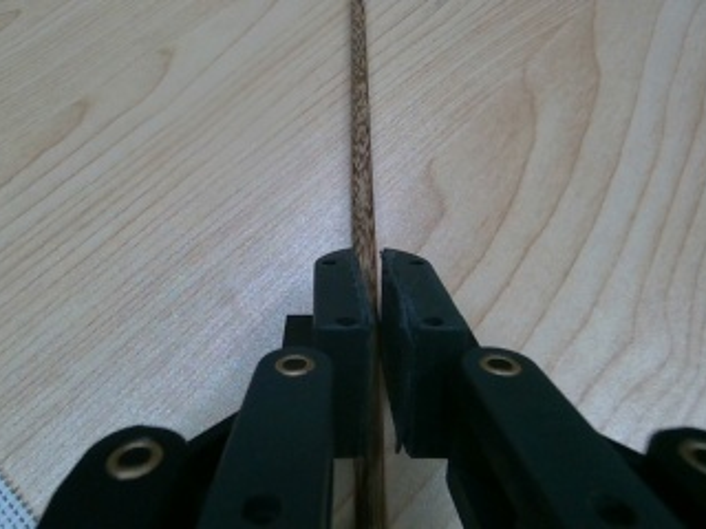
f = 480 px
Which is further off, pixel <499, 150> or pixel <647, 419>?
pixel <499, 150>
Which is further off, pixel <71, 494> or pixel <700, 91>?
pixel <700, 91>
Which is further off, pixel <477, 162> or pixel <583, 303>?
pixel <477, 162>
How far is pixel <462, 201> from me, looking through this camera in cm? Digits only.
13.2
